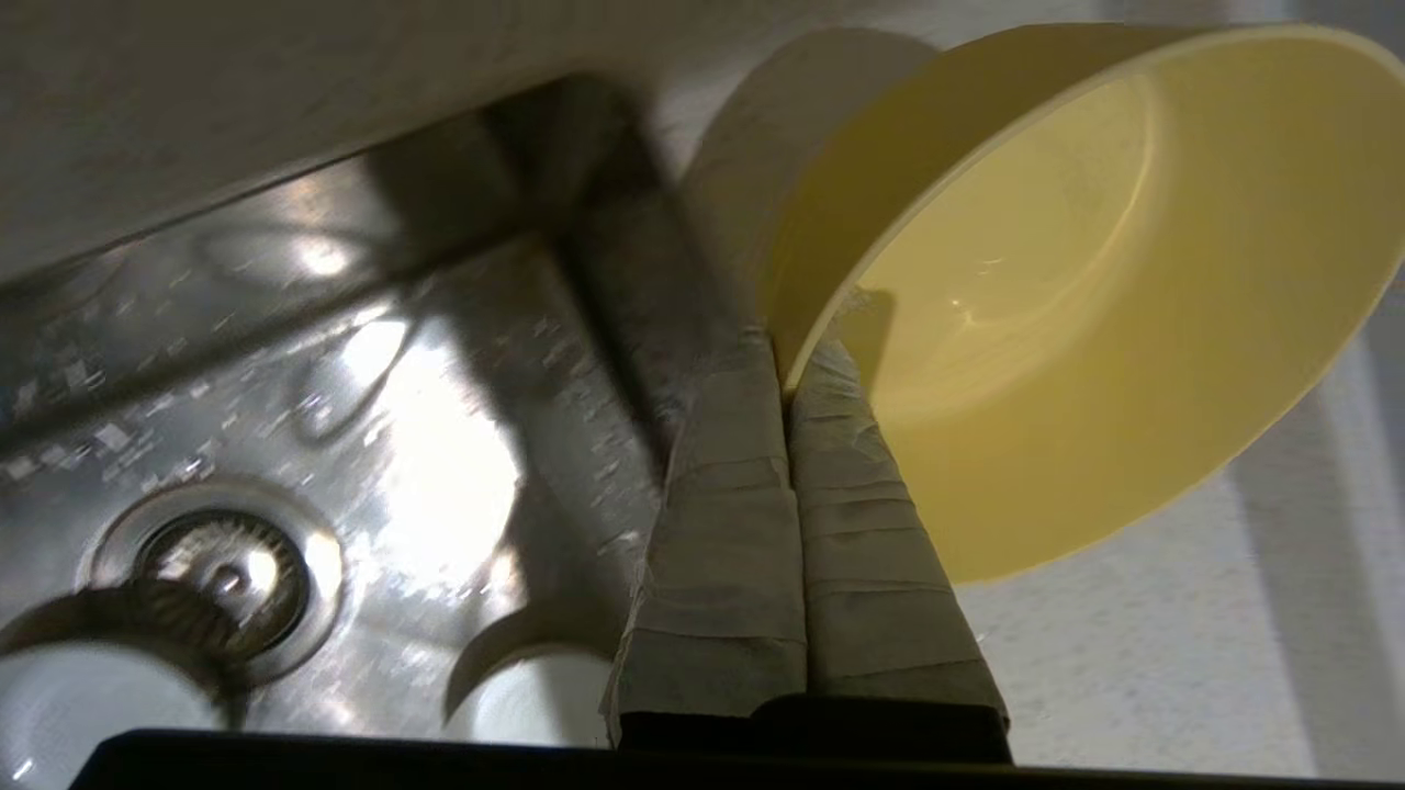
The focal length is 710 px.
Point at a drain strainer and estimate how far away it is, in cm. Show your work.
Pixel: (222, 535)
Edge pixels: (135, 506), (331, 625)
Span in the image = √((331 - 135)² + (625 - 506)²) = 229 px
Physical span ≈ 11.7 cm
Distance from the camera = focal length × physical span / span in the image = 710 × 11.7 / 229 = 36.3 cm
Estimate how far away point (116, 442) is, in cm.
36.2
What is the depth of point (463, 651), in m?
0.42
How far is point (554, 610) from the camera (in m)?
0.43
